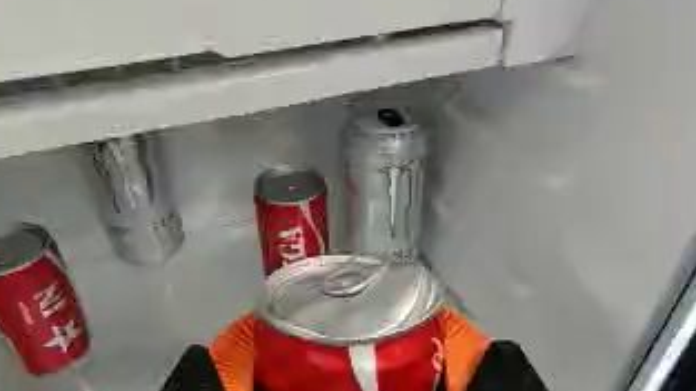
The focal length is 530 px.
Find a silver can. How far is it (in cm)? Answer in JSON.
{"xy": [385, 145], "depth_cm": 36.9}
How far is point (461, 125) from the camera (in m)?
0.36
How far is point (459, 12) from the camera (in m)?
0.23
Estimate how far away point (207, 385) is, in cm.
14.4
